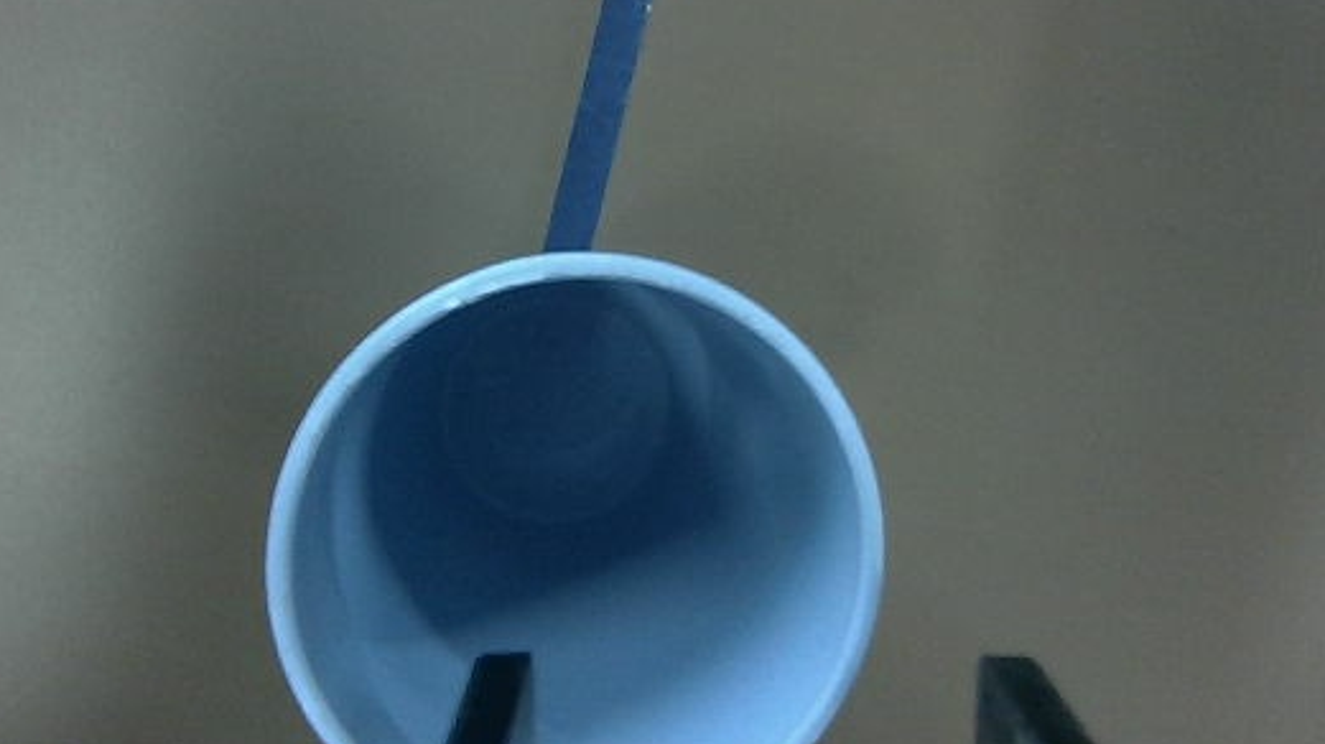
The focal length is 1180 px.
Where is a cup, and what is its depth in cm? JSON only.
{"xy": [582, 462], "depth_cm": 25.8}
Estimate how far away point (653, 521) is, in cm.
24.7
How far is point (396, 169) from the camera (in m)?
0.247
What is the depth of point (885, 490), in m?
0.269
